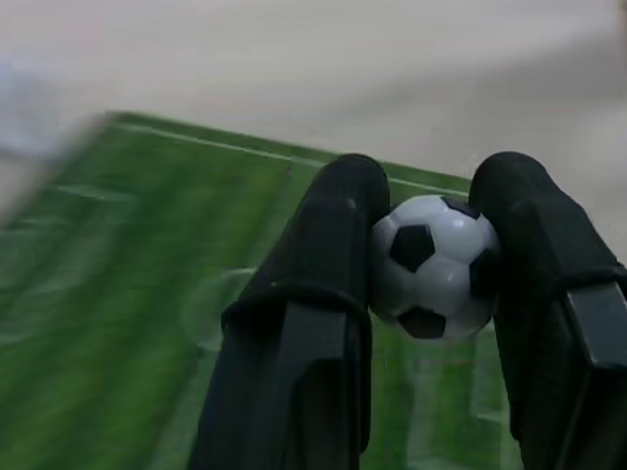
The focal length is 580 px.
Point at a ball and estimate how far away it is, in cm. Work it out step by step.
Location: (434, 245)
Edges: (432, 339), (437, 197)
Span in pixels = sqrt((437 - 432)^2 + (339 - 197)^2) = 142 px
Actual span ≈ 2.0 cm
Depth = focal length * actual span / span in pixels = 580 * 2.0 / 142 = 8.2 cm
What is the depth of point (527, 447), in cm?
7.1
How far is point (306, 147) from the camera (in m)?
0.30
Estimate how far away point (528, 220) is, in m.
0.07
